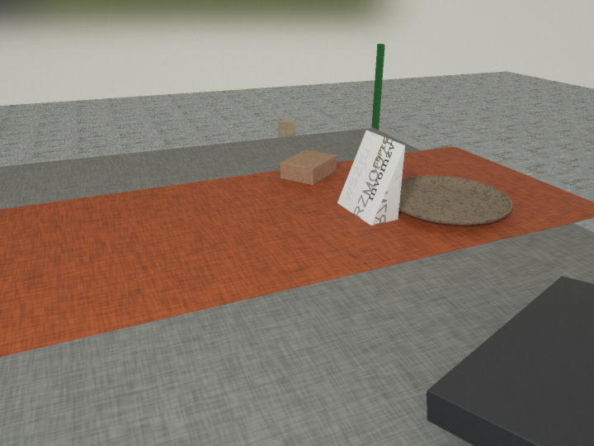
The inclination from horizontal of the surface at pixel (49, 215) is 0°.
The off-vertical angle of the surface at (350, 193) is 23°.
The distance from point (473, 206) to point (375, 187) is 11.6 cm.
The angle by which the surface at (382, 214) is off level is 90°.
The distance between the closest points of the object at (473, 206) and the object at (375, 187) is 0.5 cm.
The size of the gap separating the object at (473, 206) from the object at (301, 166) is 8.5 cm.
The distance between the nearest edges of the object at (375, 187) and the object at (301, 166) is 5.7 cm.
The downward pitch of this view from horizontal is 25°.
